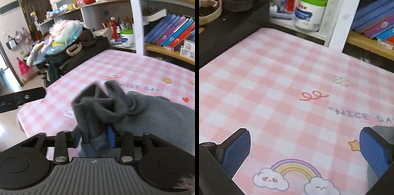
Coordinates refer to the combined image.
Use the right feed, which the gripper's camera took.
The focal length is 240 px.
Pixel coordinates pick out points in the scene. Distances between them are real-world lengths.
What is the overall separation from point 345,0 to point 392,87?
0.800ft

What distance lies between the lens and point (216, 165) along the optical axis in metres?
0.080

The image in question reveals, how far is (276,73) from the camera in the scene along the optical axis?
0.459m

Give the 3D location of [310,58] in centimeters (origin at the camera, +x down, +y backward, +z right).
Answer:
(-9.1, -55.0, 3.1)

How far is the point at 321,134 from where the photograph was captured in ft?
1.157

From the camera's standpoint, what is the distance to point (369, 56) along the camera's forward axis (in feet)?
2.230

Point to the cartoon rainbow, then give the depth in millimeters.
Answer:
(295,167), 292 millimeters

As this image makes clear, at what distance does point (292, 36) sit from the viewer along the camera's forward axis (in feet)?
2.051

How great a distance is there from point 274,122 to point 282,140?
0.118 ft

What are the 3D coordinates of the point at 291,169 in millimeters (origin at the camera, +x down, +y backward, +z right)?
(89, -288, -7)

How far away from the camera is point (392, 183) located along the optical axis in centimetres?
6.8

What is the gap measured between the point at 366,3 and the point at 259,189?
0.578 m

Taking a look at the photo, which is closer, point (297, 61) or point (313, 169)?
point (313, 169)

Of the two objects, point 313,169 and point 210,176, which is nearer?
point 210,176

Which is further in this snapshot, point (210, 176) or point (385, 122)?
point (385, 122)

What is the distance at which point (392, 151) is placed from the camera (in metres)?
0.095

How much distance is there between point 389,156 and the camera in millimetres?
93
